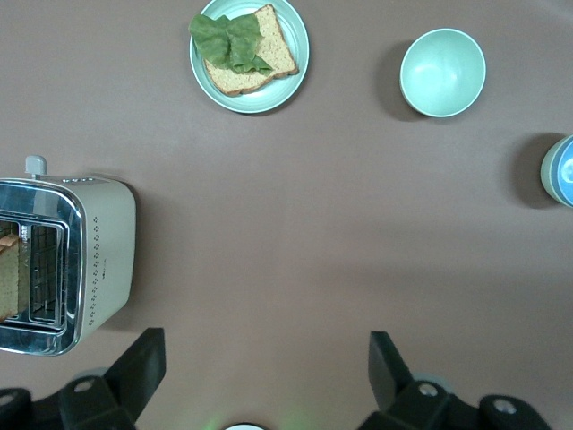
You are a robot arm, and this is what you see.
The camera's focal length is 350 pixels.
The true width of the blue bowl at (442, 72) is 13.1 centimeters.
